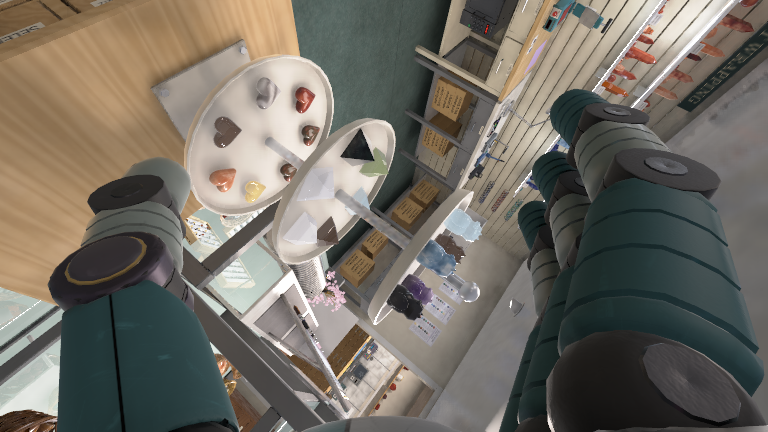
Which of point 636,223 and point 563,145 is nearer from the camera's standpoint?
point 636,223

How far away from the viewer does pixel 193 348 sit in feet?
0.319

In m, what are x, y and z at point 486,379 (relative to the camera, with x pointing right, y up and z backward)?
(0.862, -1.375, -2.772)

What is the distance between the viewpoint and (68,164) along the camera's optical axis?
1.423ft

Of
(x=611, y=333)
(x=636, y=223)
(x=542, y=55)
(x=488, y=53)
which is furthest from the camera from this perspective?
(x=488, y=53)

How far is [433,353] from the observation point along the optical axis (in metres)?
4.195

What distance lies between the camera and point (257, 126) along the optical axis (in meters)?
0.489

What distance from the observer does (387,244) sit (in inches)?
192.72

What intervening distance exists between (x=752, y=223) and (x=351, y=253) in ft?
11.565

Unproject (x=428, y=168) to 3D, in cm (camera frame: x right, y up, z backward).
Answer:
(52.4, 55.9, -387.8)

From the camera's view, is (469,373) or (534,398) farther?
(469,373)

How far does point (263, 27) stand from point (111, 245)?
544 millimetres

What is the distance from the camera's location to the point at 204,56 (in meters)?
0.494

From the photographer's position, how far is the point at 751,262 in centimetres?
108.2

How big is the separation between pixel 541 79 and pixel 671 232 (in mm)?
3394

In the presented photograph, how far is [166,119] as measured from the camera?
50.4 cm

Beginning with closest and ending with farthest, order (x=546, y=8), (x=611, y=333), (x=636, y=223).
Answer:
(x=611, y=333) → (x=636, y=223) → (x=546, y=8)

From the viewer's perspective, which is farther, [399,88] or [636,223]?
[399,88]

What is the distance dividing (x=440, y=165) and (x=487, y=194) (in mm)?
786

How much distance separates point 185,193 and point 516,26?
2.583 metres

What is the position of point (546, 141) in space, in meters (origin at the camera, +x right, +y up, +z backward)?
(1.639, 0.751, -3.324)

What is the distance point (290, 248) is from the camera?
471 mm

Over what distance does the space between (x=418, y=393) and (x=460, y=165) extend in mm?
6112
